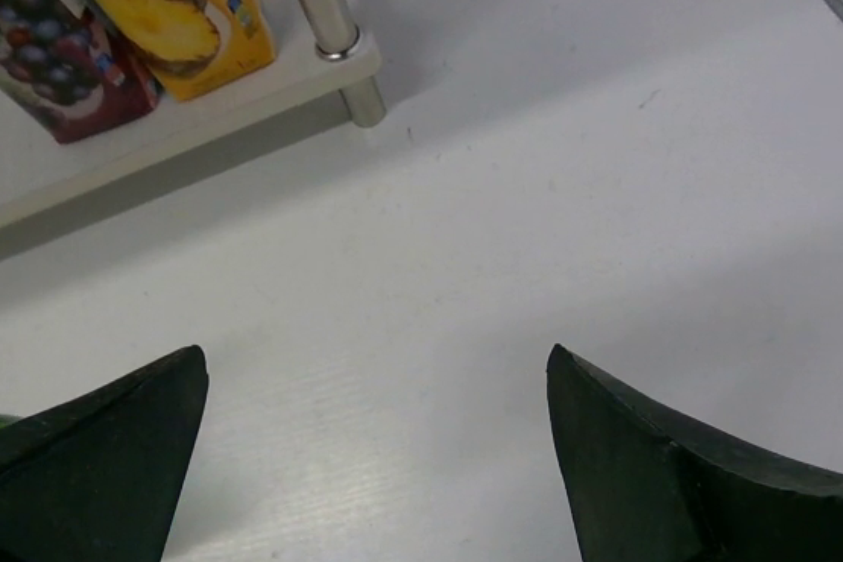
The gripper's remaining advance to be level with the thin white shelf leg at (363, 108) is 26.3 centimeters.
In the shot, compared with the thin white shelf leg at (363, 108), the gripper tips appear lower.
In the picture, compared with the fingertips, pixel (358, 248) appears higher.
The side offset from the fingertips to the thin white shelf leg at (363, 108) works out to 1.8 centimeters to the left.
